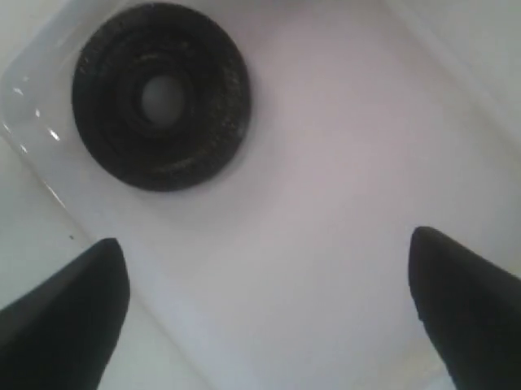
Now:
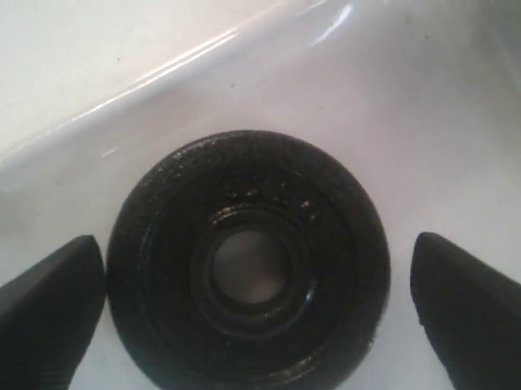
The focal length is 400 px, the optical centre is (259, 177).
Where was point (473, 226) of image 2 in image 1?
[312, 62]
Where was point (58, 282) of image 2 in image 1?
on the gripper
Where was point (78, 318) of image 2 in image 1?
on the gripper
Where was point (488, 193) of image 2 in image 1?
[319, 37]
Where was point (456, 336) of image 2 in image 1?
on the gripper
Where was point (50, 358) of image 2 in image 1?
on the gripper
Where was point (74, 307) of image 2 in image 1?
on the gripper
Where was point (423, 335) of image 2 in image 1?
on the gripper
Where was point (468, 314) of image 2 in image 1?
on the gripper
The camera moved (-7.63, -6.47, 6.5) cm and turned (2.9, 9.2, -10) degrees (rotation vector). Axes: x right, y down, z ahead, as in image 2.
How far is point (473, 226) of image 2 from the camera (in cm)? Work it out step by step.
Same point in image 1: (312, 62)
Lens distortion: small
Without the rotation = (312, 62) rotated by (-2.9, -9.2, 10) degrees = (264, 90)
Shift in x = 264 - 473 = -209 px
Pixels from centre = 264 - 259 = 5 px
Depth = (focal length * move right - pixels from centre * move ahead) / shift = (400 * (-7.63) - 5 * 6.5) / (-209) = (-3052 - 32.5) / (-209) = -3084.5 / (-209) = 14.8 cm
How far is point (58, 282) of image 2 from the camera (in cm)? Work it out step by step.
Same point in image 1: it moves with the camera, so can't triangulate
Depth ≈ 9.2 cm
